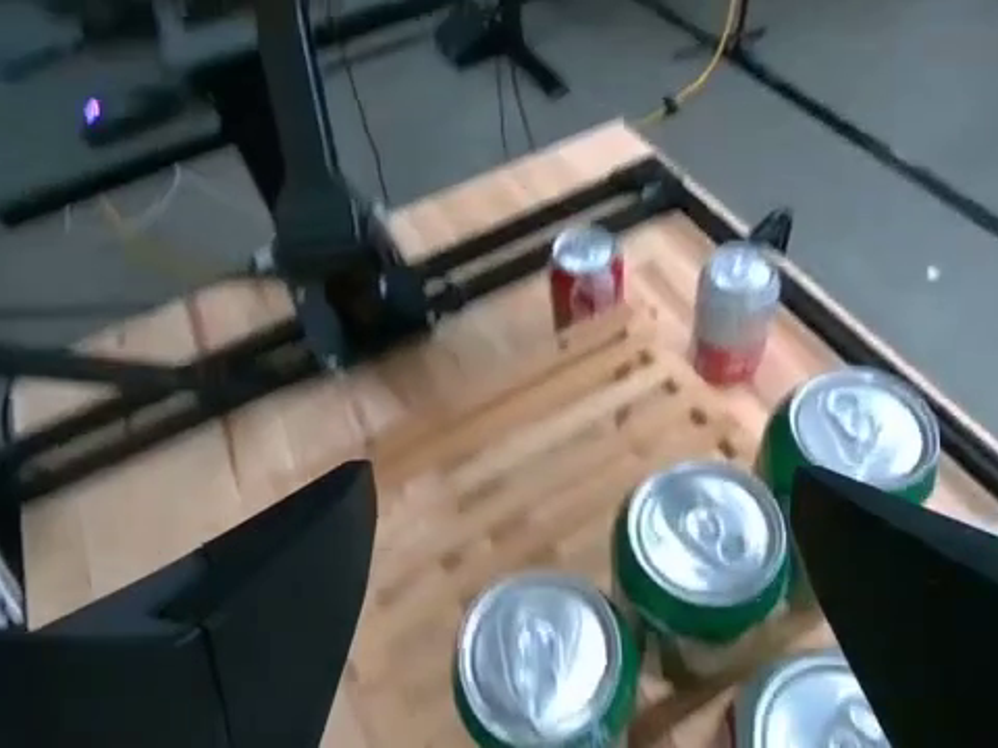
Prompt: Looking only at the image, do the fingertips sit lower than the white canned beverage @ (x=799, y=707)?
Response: no

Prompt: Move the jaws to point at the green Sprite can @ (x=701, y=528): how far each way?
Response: right by 47 millimetres and down by 78 millimetres

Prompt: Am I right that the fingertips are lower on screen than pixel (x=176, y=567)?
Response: no

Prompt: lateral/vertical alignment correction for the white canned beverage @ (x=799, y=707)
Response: right by 67 millimetres and down by 106 millimetres

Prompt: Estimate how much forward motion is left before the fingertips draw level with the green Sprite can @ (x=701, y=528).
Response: ~105 millimetres

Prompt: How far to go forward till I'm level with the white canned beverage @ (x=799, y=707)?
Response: ~55 millimetres

